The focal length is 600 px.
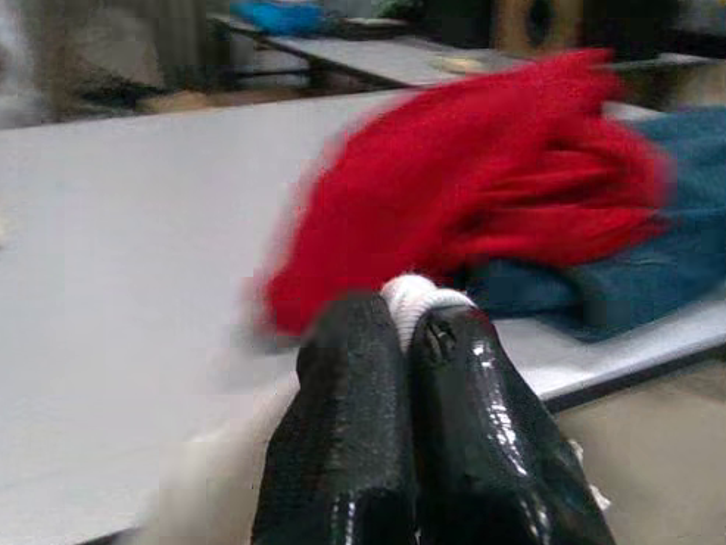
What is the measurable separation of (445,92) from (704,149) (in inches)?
7.55

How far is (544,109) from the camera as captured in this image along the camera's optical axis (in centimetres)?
39.4

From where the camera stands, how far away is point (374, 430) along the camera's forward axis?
61 millimetres

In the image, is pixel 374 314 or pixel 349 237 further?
pixel 349 237

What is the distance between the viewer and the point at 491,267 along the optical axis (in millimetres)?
343

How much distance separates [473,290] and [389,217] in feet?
0.214

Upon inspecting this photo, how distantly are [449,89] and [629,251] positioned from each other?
0.157 meters

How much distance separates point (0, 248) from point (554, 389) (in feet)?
1.342

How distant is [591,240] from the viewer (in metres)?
0.344

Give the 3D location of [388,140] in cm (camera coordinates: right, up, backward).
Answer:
(1.5, 8.1, -36.7)

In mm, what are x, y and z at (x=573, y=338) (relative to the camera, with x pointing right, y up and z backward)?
(120, -38, -342)

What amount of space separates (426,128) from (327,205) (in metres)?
0.084

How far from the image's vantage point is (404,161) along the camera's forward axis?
35.3 cm

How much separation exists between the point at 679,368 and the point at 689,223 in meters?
0.100

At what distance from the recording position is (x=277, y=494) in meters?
0.061

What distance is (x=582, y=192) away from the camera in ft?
1.213

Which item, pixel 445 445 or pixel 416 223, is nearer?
pixel 445 445

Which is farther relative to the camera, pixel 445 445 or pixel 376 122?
pixel 376 122

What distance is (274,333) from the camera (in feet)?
1.153

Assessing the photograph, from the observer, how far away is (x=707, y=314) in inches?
14.70

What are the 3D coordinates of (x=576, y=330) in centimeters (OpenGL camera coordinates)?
(12.1, -3.3, -34.0)
